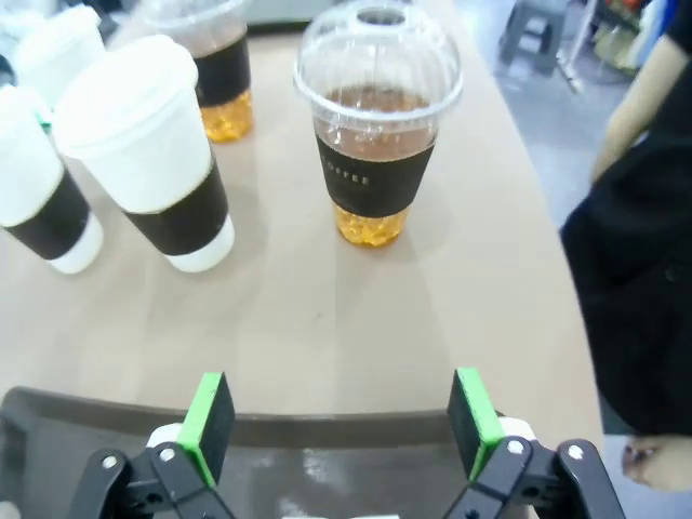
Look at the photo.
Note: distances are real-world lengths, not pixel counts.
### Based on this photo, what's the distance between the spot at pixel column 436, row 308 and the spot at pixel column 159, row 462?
~9.0 inches

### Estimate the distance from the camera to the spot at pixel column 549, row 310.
~11.0 inches

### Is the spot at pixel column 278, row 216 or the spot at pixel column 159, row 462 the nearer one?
The spot at pixel column 159, row 462

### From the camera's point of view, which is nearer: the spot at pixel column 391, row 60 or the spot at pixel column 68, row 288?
The spot at pixel column 391, row 60

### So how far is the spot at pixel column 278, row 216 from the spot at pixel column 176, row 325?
~4.8 inches

